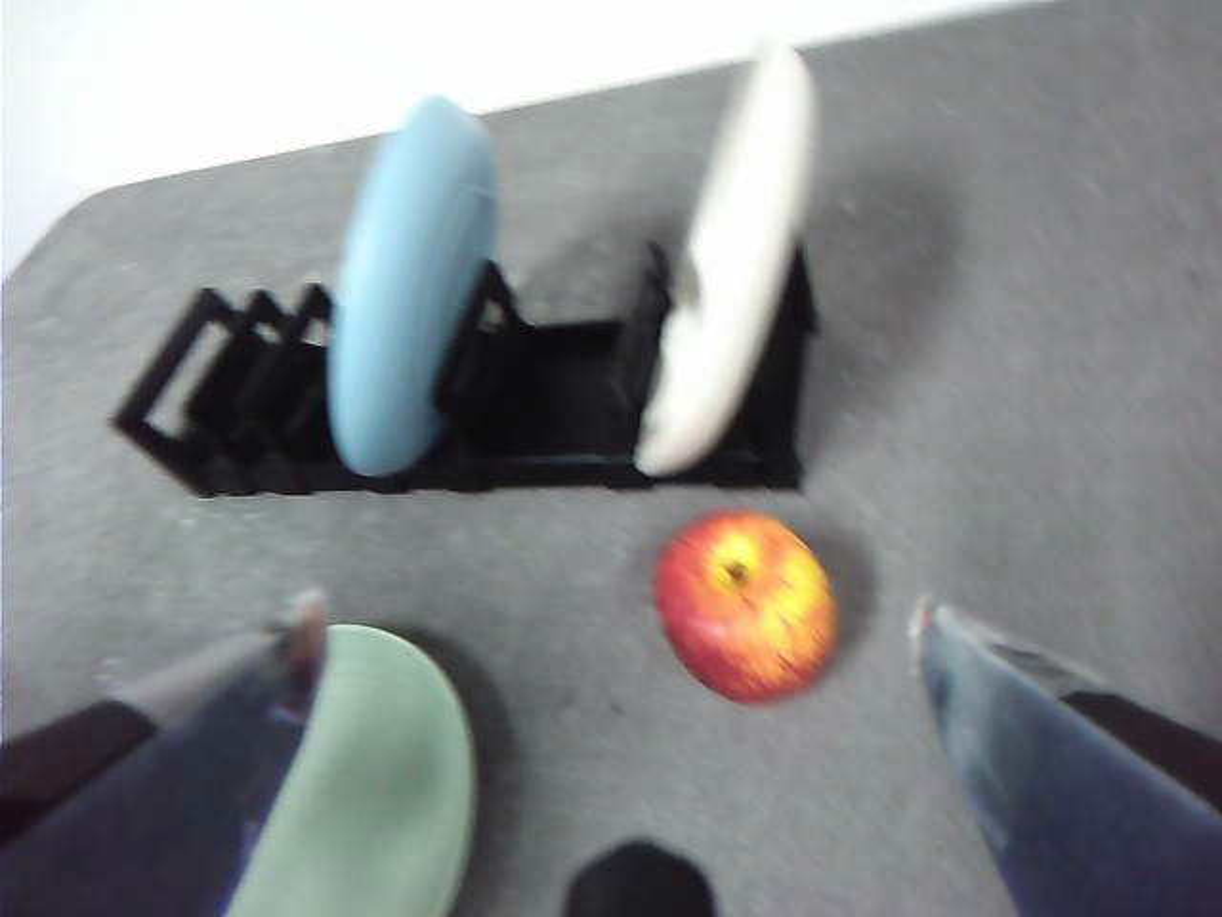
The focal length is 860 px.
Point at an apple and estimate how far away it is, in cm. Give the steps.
Pixel: (745, 600)
Endpoints: (700, 517), (794, 693)
Span in the image = sqrt((794 - 700)**2 + (693 - 517)**2) = 200 px
True span ~ 7.8 cm
Depth = focal length * true span / span in the image = 860 * 7.8 / 200 = 33.5 cm
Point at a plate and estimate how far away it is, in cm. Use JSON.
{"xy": [373, 786], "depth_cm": 40.0}
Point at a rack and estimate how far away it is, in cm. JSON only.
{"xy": [535, 413], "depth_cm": 50.9}
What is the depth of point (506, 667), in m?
0.416
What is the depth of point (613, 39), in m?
0.696
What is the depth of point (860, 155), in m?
0.563
